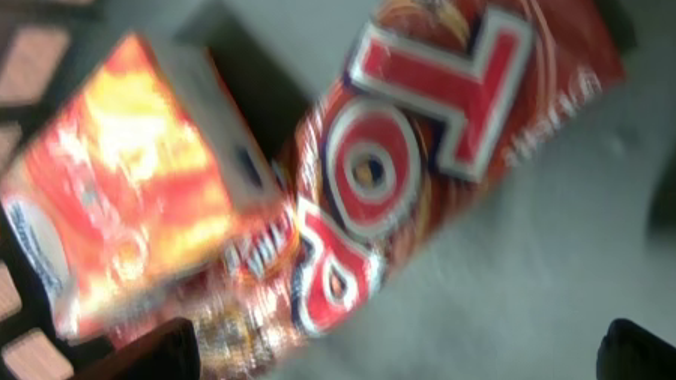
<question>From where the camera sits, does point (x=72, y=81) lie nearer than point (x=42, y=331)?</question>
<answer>Yep</answer>
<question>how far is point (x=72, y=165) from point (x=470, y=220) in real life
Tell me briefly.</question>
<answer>Roughly 3.9 in.</answer>
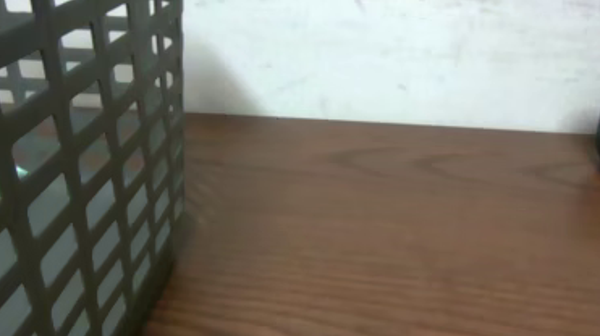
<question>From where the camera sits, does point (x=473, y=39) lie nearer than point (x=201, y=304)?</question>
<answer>Nope</answer>
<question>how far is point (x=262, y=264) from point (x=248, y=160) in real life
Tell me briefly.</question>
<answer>Roughly 6.5 in.</answer>
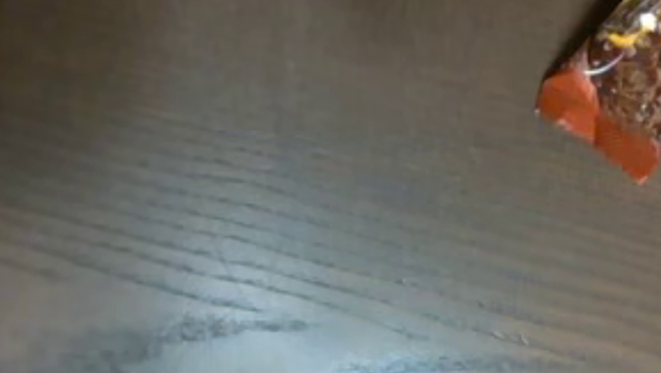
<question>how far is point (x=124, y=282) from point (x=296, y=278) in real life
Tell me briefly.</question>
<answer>Roughly 2.4 in.</answer>
